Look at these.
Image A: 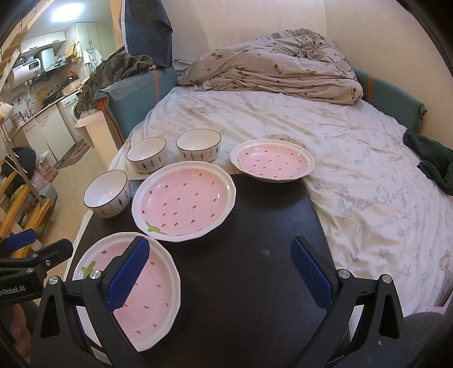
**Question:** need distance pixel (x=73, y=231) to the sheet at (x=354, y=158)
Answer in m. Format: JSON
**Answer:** {"answer_m": 1.489}

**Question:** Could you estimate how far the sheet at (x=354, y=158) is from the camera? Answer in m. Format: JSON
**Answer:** {"answer_m": 0.364}

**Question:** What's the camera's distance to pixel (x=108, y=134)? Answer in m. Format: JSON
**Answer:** {"answer_m": 0.786}

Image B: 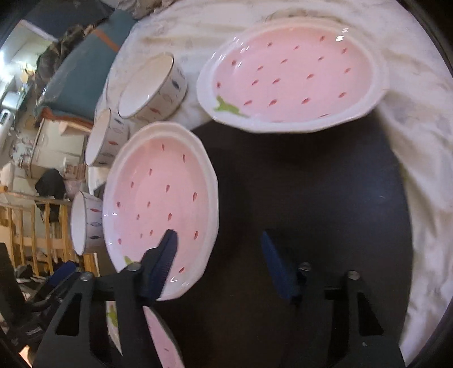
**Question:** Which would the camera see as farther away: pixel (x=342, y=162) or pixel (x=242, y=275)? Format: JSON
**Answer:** {"answer": "pixel (x=242, y=275)"}

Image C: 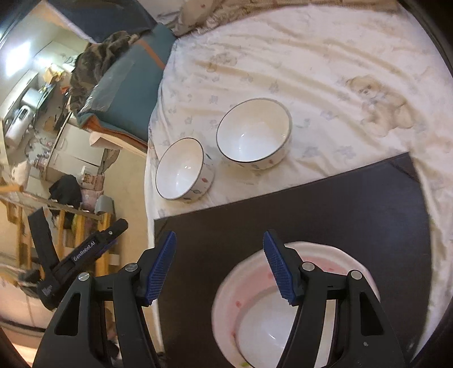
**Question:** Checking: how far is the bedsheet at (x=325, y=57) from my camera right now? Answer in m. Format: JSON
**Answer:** {"answer_m": 0.229}

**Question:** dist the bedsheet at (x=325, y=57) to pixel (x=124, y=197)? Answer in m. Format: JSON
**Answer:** {"answer_m": 1.624}

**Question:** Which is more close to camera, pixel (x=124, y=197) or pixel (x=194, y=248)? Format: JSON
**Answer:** {"answer": "pixel (x=194, y=248)"}

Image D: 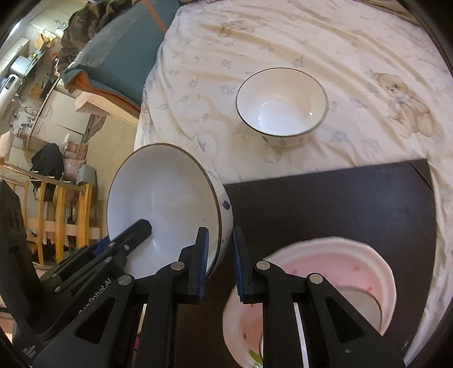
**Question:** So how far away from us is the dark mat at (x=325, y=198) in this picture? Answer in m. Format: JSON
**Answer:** {"answer_m": 0.179}

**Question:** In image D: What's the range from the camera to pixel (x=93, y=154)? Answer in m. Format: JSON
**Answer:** {"answer_m": 1.504}

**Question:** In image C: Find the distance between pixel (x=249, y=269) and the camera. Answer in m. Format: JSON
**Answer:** {"answer_m": 0.182}

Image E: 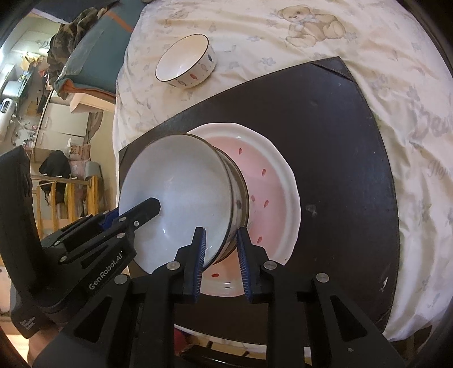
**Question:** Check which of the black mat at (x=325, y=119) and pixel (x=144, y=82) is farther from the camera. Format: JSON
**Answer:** {"answer": "pixel (x=144, y=82)"}

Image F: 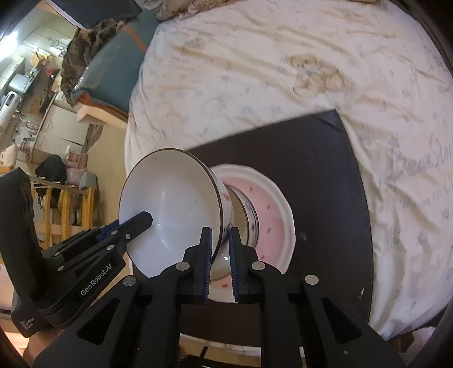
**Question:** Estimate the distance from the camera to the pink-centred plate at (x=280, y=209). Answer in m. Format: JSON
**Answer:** {"answer_m": 0.210}

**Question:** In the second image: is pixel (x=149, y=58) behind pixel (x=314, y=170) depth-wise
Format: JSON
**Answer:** {"answer": true}

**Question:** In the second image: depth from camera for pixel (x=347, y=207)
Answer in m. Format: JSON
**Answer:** {"answer_m": 0.106}

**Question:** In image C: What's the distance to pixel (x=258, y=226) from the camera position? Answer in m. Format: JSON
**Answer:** {"answer_m": 0.236}

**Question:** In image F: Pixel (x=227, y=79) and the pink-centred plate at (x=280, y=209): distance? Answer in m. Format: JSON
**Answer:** {"answer_m": 0.314}

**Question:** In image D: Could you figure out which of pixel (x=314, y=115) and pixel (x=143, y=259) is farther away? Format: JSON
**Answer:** {"answer": "pixel (x=314, y=115)"}

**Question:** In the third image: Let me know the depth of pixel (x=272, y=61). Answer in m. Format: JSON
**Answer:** {"answer_m": 0.301}

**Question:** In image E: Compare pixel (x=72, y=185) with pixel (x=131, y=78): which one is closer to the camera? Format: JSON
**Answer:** {"answer": "pixel (x=131, y=78)"}

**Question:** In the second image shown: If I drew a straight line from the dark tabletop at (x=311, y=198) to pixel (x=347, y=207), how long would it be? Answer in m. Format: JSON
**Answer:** {"answer_m": 0.031}

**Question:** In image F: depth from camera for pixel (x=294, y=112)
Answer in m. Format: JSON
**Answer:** {"answer_m": 0.265}

